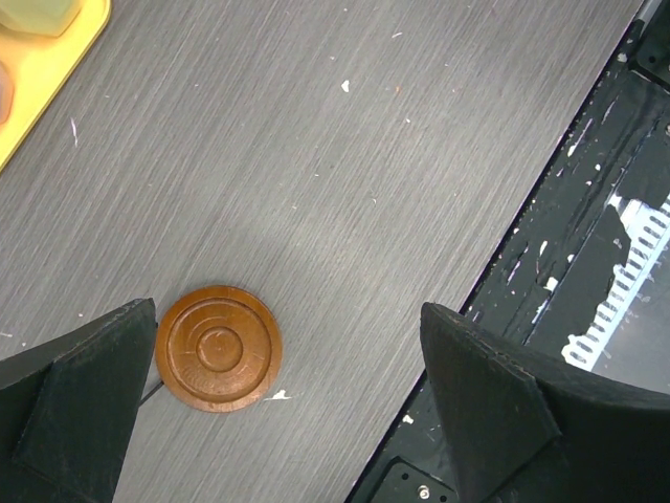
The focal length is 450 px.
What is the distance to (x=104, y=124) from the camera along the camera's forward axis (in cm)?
37.8

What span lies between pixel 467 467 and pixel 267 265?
0.30 meters

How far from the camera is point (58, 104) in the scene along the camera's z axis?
372mm

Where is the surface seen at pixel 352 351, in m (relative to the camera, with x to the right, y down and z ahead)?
(0.014, 0.089, 0.407)

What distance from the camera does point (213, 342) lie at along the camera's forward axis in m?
0.38

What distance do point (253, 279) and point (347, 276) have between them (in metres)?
0.08

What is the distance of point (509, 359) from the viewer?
0.315ft

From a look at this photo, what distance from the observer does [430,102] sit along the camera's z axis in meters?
0.41

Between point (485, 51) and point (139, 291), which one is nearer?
point (139, 291)

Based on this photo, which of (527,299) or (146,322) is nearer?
(146,322)

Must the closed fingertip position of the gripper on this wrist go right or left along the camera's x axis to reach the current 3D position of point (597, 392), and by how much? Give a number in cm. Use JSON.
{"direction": "right", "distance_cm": 5.9}

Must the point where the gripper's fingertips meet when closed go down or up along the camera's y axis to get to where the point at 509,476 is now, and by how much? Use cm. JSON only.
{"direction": "down", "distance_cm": 2.6}

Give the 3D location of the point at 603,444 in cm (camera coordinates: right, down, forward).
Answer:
(3.7, 2.7, 6.6)

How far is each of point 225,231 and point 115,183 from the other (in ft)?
0.34

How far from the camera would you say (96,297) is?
1.240 feet

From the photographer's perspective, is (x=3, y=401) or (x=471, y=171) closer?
(x=3, y=401)

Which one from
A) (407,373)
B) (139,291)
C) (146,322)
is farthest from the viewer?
(407,373)

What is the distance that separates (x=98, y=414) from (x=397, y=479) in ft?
1.20

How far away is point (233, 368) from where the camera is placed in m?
0.39

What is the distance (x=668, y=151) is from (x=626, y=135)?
0.04 metres

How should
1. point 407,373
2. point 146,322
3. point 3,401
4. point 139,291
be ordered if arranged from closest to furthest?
point 3,401 < point 146,322 < point 139,291 < point 407,373

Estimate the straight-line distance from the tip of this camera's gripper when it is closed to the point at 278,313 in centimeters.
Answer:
25.5

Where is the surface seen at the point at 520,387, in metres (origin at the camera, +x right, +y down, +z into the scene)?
(0.034, 0.025, 0.087)

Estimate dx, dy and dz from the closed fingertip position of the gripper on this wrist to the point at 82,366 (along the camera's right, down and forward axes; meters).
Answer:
(-0.039, 0.006, -0.056)

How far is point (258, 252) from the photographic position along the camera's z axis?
396 mm

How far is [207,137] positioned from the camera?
0.39 m

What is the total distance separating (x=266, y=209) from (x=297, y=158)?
52 mm
